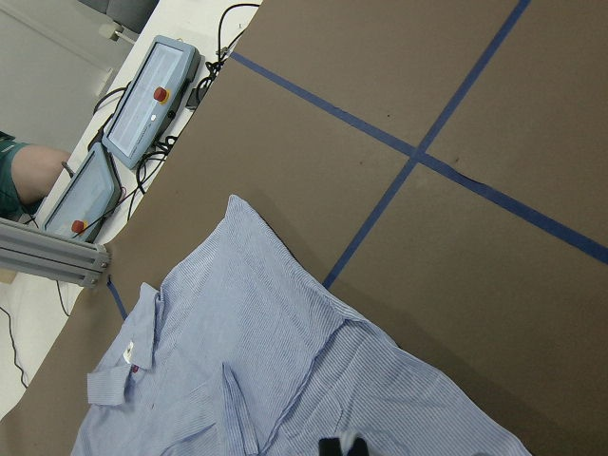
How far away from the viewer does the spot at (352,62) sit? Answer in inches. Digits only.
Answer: 19.8
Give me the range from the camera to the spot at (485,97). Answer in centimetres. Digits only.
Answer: 38.4
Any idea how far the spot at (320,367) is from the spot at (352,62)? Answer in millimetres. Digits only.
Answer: 336
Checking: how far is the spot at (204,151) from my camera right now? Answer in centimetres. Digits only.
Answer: 64.2
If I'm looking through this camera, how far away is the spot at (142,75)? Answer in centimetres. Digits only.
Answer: 104.3
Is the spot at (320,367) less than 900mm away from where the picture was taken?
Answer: Yes.
